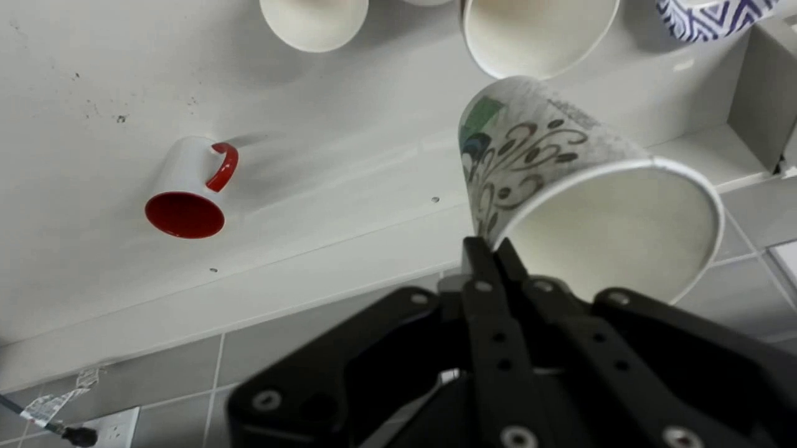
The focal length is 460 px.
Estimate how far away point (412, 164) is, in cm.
67.1
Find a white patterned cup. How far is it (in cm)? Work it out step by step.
Position in the image: (607, 213)
Endpoints: (460, 134), (701, 273)
Apparent span = √((701 - 460)² + (273 - 134)²) = 278 px
Real span ≈ 11.9 cm
Distance from the camera = focal length · real span / apparent span = 460 · 11.9 / 278 = 19.7 cm
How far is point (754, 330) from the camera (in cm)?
53.2
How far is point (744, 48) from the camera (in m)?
0.581
